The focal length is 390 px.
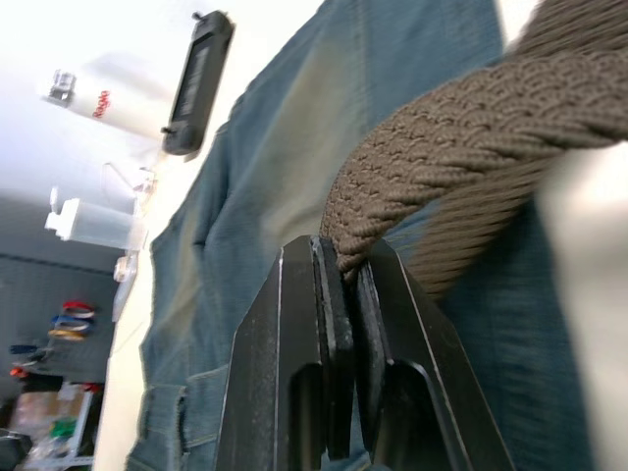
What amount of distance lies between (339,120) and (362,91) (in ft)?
0.072

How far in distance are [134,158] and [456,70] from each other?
81.7 centimetres

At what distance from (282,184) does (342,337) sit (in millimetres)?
208

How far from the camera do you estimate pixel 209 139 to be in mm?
512

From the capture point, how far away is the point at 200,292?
0.344 m

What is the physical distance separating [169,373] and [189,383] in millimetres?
63

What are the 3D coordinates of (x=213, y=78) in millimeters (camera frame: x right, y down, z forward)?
(-140, -213, 533)

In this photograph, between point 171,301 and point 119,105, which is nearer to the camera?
point 171,301

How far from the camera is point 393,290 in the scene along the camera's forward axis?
0.066 m

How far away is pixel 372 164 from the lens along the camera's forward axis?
73 mm

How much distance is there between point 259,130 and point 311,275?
0.854 feet

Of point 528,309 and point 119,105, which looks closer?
point 528,309

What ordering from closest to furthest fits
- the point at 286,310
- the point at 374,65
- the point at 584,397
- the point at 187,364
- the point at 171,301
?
the point at 286,310, the point at 584,397, the point at 374,65, the point at 187,364, the point at 171,301

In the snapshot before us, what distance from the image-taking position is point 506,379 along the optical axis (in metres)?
0.115

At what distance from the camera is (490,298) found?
4.77 inches

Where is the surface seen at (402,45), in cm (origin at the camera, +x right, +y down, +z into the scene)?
(4.6, -9.5, 19.6)

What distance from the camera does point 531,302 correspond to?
4.46 inches

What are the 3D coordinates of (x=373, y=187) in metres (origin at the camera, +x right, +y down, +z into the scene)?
(0.011, -0.008, 0.071)

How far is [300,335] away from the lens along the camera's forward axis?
0.194 ft

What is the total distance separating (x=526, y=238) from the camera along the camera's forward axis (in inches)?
4.53

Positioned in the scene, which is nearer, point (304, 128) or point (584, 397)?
point (584, 397)

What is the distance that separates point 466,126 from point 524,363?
0.084m

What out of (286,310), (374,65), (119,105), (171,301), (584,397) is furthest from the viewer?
(119,105)
